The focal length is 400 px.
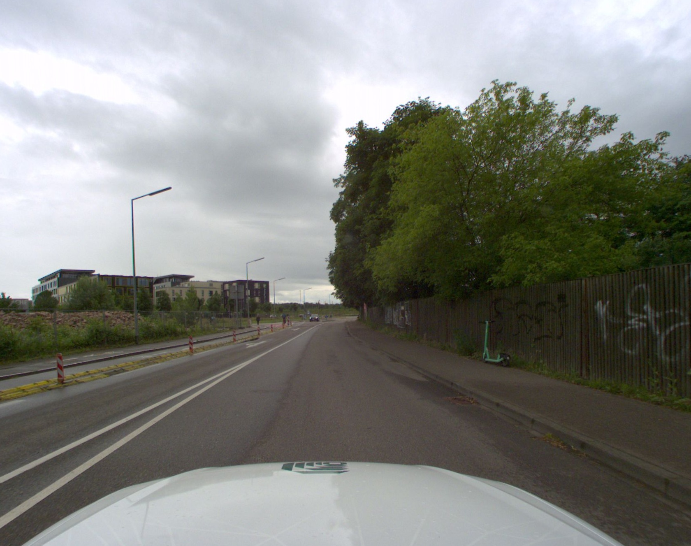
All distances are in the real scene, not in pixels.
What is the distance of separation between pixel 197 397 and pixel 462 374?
5.92 metres

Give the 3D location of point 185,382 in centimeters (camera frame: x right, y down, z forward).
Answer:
(-378, 255, 887)

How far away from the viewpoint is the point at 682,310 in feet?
20.9

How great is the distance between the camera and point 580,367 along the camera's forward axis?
335 inches

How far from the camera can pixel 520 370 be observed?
9.65m

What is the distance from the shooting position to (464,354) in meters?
12.8

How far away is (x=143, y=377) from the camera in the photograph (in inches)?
393

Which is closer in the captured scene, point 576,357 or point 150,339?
point 576,357

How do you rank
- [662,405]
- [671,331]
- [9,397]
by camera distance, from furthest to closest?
1. [9,397]
2. [671,331]
3. [662,405]

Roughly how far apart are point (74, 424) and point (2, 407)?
9.10ft

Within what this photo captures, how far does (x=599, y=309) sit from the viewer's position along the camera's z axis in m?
8.03

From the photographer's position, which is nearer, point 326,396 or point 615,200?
point 326,396

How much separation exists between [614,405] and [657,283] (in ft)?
7.03

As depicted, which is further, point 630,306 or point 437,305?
point 437,305

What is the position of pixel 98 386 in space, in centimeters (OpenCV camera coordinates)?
(-584, 263, 868)

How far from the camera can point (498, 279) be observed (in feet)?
34.2

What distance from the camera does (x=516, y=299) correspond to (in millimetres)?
11045

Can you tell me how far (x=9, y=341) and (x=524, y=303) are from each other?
17.4 m

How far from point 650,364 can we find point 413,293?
20171 mm

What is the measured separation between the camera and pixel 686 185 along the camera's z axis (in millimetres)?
12575

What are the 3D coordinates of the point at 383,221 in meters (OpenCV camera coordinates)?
(1.68, -2.33, 19.39)

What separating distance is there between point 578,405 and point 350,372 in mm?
5722

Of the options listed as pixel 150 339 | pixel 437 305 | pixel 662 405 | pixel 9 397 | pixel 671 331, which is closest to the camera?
pixel 662 405
